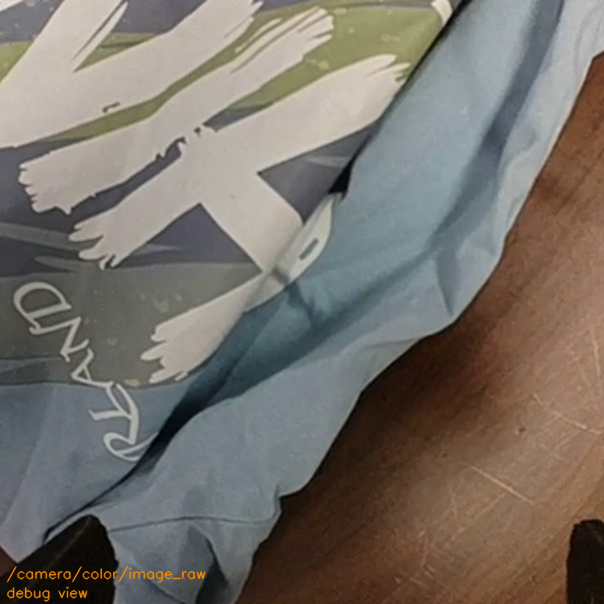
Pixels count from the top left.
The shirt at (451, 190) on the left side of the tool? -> No.
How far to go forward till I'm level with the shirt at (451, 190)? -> ~4.0 in.
